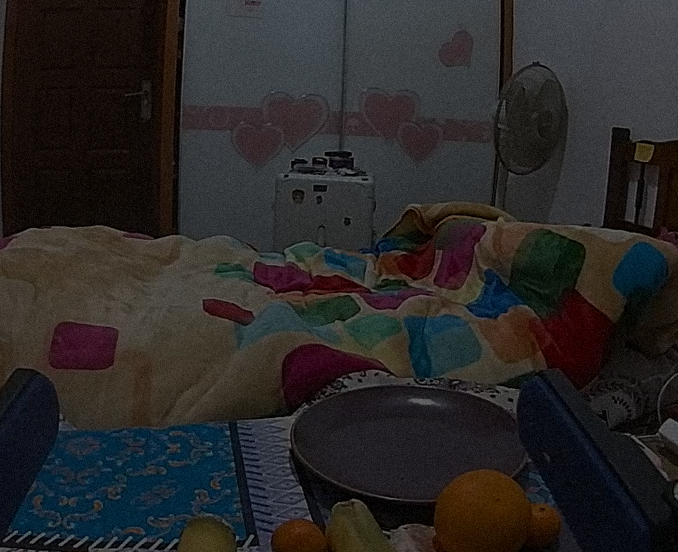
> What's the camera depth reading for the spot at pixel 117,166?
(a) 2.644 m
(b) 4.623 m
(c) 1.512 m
(a)
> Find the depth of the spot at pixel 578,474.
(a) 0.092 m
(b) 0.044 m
(a)
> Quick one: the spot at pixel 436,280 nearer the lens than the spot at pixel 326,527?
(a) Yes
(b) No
(b)
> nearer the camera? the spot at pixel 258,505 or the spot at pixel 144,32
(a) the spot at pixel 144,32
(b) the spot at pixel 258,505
(b)
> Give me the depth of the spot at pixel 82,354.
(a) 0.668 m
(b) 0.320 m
(a)
